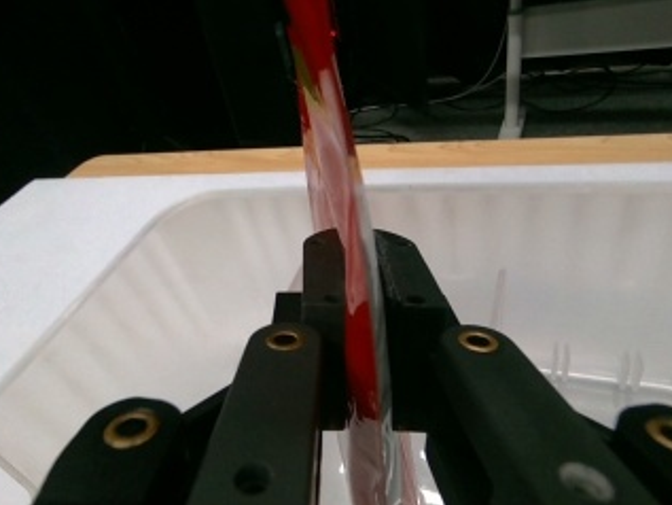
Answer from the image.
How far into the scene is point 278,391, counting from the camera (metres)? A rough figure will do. approx. 0.06 metres
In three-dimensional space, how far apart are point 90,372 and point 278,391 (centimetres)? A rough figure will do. approx. 14 centimetres
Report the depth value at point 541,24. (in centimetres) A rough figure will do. approx. 138 centimetres
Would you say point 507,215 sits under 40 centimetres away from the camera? yes
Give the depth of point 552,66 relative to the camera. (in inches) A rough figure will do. approx. 70 inches
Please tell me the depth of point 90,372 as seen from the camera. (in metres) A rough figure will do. approx. 0.17 metres
